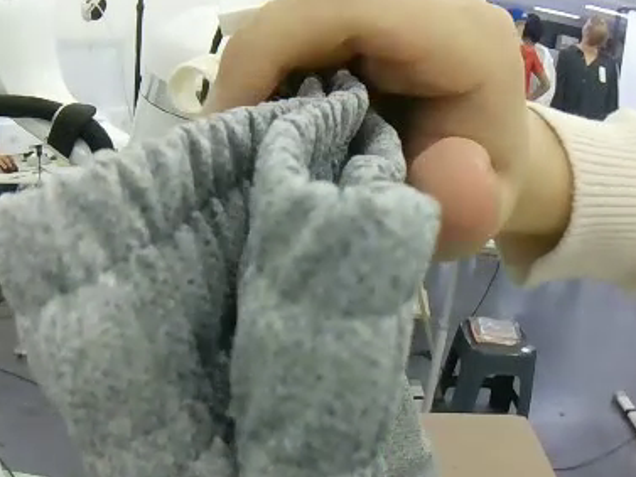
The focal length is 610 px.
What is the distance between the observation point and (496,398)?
2.294 meters

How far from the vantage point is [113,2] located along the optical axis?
2518 millimetres

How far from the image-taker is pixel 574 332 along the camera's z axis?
3.088m

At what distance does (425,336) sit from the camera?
2.904 m

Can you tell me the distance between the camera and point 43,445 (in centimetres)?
194.3

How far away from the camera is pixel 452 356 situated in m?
2.254

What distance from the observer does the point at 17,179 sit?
2237 millimetres

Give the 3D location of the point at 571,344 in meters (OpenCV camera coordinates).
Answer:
(1.307, 0.533, 2.953)

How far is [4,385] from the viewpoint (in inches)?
89.10

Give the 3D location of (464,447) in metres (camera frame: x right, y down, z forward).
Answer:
(0.210, 0.298, 0.826)

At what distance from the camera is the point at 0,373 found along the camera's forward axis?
2.337 m
